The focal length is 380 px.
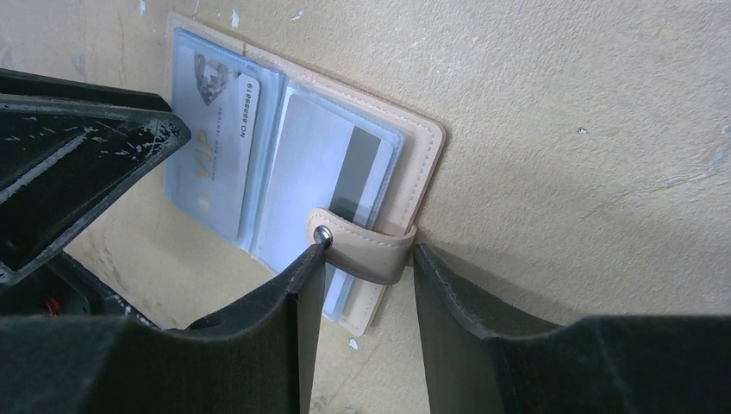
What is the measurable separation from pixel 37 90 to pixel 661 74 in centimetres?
23.2

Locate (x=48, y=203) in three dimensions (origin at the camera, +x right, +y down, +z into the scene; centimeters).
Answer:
(-11.9, -0.3, 13.6)

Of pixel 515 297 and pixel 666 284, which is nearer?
pixel 666 284

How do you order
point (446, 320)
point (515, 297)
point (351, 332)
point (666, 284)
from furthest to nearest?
1. point (351, 332)
2. point (515, 297)
3. point (666, 284)
4. point (446, 320)

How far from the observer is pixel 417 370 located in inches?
6.72

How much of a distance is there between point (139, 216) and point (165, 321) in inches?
3.28

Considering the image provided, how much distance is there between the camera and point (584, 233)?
0.120 m

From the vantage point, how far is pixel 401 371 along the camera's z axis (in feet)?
0.576

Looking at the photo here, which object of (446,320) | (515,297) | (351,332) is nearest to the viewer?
(446,320)

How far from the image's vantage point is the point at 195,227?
0.228 metres

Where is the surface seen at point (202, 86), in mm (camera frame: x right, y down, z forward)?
(-82, -61, 179)

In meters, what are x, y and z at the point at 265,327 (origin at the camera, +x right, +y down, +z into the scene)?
(-0.020, 0.021, 0.070)

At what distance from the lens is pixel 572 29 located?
0.107 m

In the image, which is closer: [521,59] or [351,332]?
[521,59]

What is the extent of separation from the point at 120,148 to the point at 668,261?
0.638 ft

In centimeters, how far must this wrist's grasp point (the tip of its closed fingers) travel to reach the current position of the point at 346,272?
1.4

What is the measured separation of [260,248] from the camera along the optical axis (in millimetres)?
192

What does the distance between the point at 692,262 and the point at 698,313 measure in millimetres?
16

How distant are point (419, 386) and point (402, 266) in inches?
2.55

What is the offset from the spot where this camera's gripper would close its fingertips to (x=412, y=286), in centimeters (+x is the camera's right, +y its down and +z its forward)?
(1.9, 1.6, 1.0)

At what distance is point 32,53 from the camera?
0.272 metres

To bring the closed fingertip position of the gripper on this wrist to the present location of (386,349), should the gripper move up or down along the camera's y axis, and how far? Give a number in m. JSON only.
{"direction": "down", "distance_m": 0.049}

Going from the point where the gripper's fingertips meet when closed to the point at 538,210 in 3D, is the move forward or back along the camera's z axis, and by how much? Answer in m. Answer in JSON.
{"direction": "back", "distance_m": 0.024}

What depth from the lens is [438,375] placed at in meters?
0.093

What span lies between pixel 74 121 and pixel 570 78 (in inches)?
6.62

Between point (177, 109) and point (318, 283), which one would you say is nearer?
point (318, 283)

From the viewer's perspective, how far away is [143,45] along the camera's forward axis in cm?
20.6
